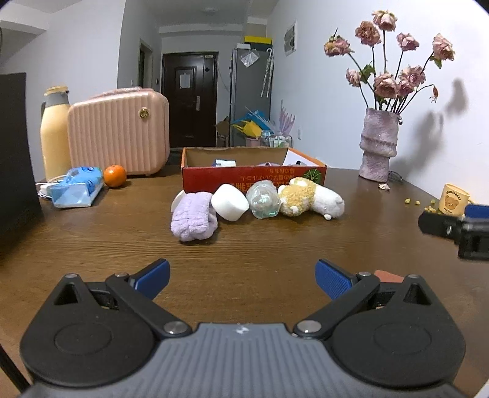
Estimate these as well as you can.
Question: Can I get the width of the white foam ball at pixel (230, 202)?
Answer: 0.058 m.

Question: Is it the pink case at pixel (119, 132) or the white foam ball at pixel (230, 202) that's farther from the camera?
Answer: The pink case.

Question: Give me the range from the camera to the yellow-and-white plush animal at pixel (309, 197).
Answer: 0.411 m.

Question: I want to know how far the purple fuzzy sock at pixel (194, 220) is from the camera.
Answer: 0.319 m.

